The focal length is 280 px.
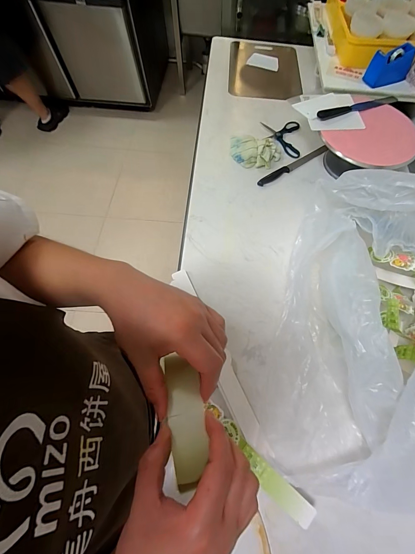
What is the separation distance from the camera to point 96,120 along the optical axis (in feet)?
7.450

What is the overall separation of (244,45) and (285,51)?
193mm

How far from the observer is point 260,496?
52.2 centimetres

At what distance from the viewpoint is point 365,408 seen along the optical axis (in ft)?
1.721

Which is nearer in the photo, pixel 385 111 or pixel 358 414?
pixel 358 414

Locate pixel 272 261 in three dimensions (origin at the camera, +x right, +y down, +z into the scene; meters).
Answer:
(0.182, -0.048, 0.729)

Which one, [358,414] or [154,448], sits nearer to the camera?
[154,448]

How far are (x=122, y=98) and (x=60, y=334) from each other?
2540 millimetres

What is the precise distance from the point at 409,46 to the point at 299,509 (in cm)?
120.4

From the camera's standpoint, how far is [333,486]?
0.504 m

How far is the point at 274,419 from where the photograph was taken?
1.784 ft

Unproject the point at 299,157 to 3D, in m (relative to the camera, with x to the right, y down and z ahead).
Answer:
(0.315, -0.409, 0.874)

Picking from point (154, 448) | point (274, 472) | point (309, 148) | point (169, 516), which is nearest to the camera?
point (169, 516)

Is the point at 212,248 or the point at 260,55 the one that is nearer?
the point at 212,248

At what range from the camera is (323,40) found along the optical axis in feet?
2.951

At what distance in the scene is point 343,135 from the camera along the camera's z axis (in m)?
0.730

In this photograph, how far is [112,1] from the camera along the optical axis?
1.565 m

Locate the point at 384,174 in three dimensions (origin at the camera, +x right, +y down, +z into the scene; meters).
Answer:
(0.354, -0.206, 0.498)

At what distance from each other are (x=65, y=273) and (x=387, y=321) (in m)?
0.600

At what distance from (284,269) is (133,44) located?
2092mm

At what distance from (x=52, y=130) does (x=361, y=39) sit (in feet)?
7.647

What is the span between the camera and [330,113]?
0.740 metres

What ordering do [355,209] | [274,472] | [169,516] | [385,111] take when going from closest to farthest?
[169,516]
[274,472]
[355,209]
[385,111]
